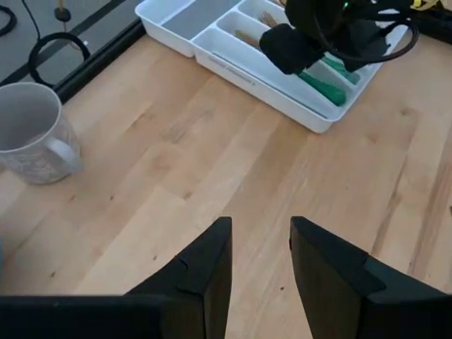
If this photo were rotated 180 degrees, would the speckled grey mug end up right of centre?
yes
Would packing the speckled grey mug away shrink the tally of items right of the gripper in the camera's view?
no
